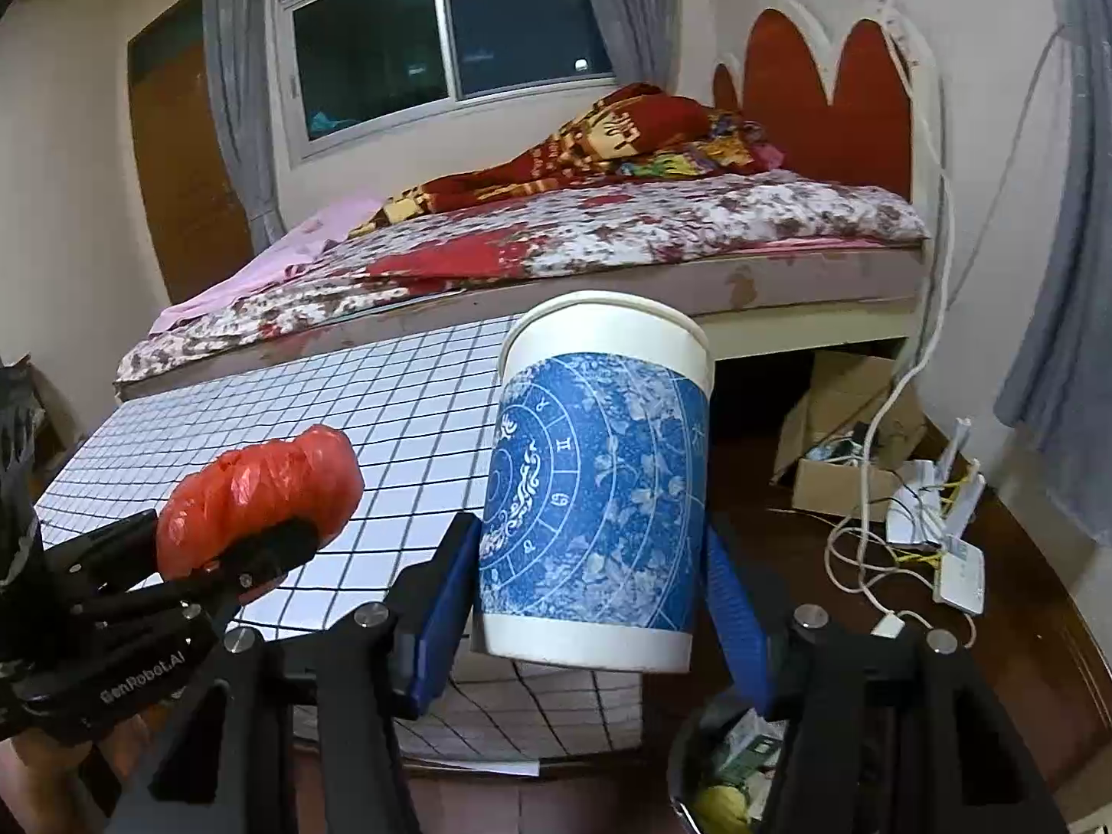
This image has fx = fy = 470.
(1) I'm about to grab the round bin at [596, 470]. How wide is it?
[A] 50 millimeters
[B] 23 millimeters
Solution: A
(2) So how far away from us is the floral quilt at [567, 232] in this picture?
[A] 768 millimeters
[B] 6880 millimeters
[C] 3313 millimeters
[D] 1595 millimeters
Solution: A
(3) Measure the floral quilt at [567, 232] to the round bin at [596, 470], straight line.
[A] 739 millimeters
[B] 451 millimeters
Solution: A
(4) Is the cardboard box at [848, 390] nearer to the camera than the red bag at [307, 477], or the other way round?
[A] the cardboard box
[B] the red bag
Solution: B
